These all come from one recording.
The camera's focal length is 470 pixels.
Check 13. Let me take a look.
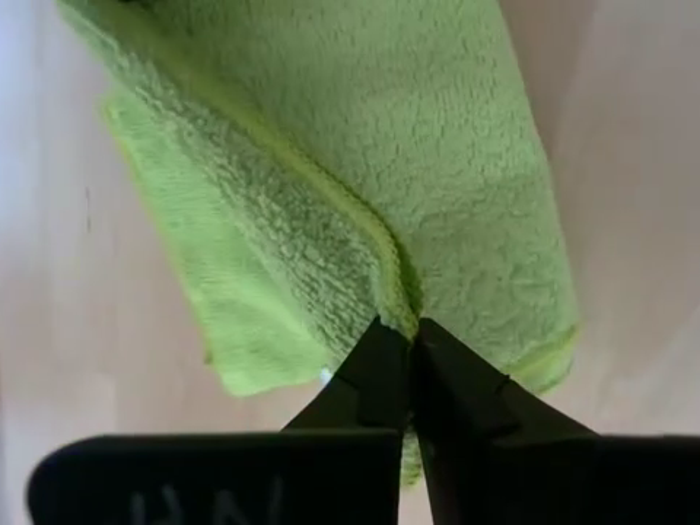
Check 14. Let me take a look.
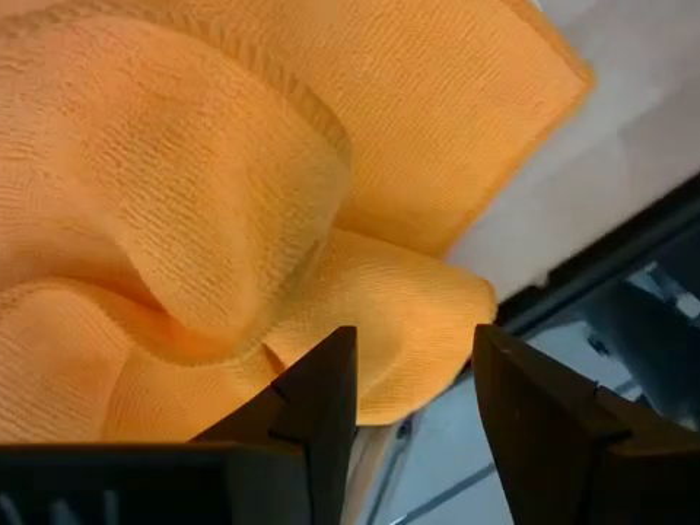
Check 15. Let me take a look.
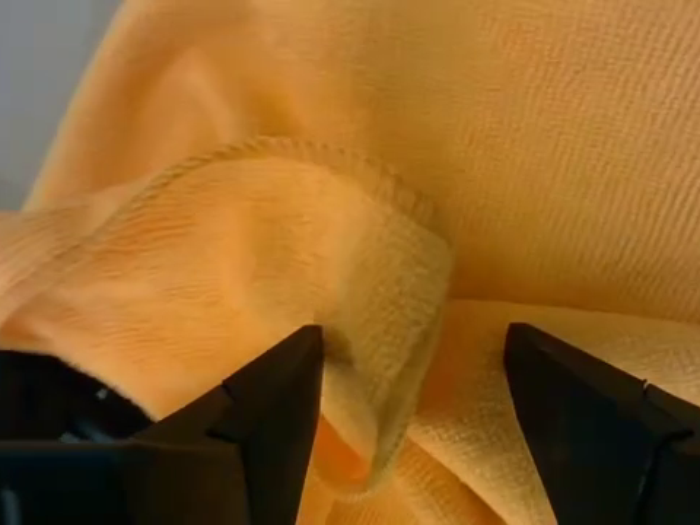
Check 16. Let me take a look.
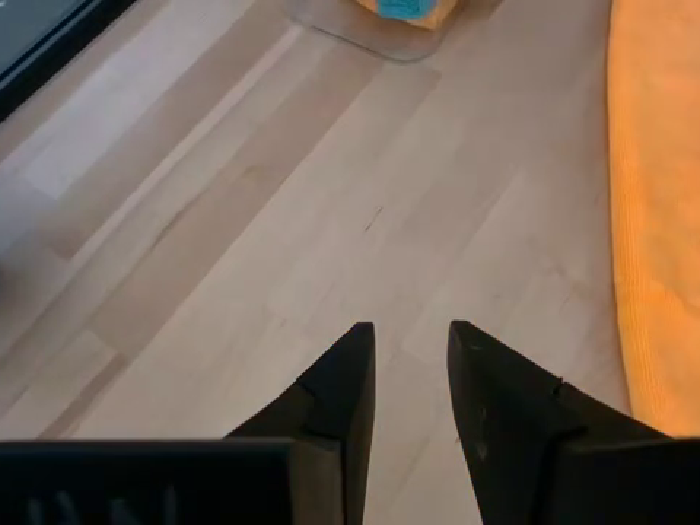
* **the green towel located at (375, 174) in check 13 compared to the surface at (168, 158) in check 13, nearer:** The green towel located at (375, 174) in check 13
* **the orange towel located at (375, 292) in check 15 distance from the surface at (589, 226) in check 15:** 5.3 centimetres
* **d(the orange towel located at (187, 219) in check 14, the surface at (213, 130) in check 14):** 2.2 centimetres
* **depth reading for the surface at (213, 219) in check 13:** 21.2 centimetres
